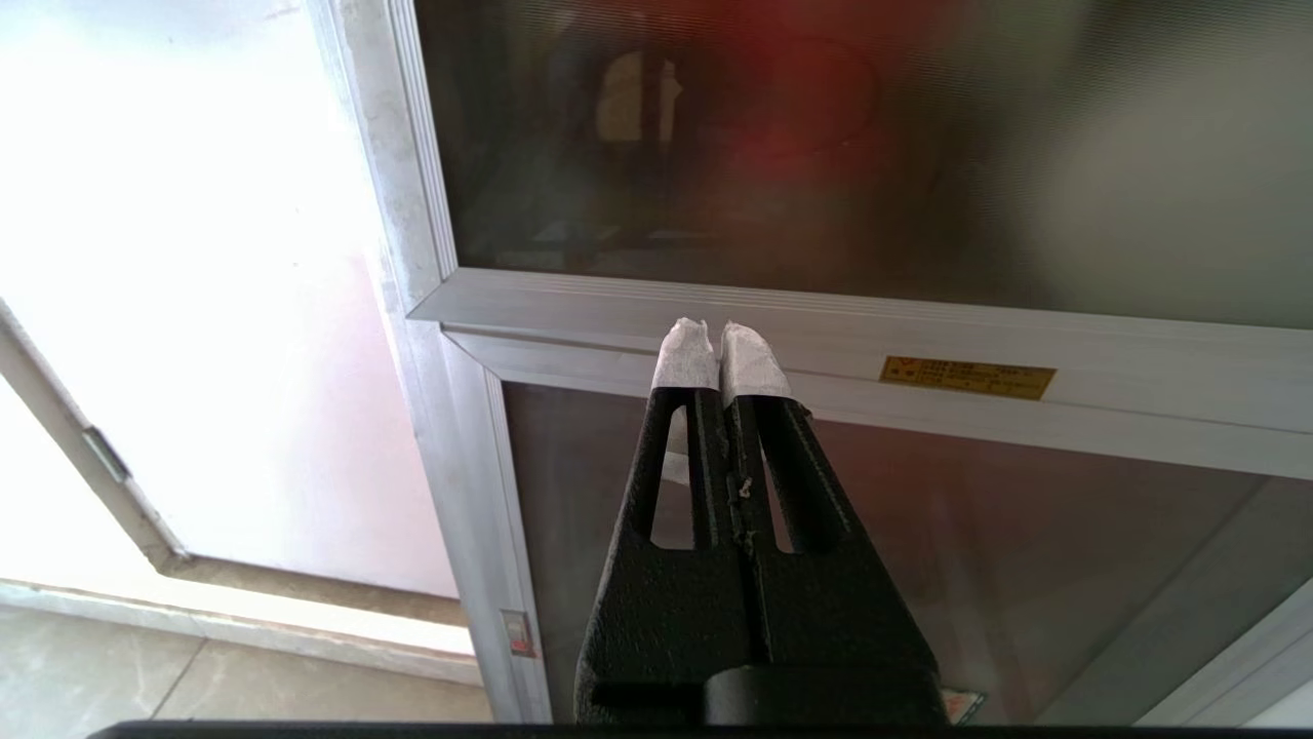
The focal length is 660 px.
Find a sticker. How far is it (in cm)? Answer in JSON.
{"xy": [982, 378], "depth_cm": 34.9}
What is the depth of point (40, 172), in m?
0.639
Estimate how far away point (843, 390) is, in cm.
37.2
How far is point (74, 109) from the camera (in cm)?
59.0
